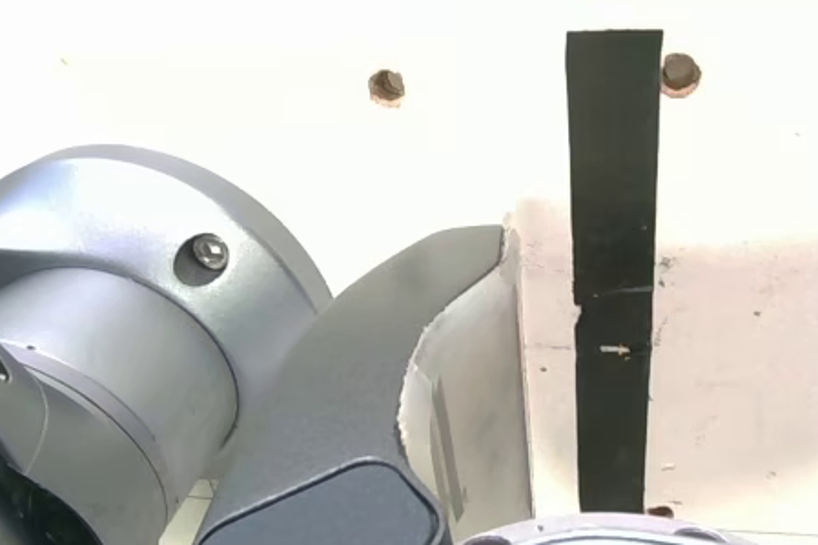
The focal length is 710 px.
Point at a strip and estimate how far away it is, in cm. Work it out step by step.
Pixel: (614, 270)
Edge pixels: (572, 270), (653, 270)
Size in the image = 653 − 572 = 81 px
Real size ≈ 2.0 cm
Distance = focal length × real size / size in the image = 710 × 2.0 / 81 = 17.5 cm
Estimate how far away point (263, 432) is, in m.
0.08
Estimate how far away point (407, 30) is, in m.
0.15
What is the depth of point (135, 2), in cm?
15.6
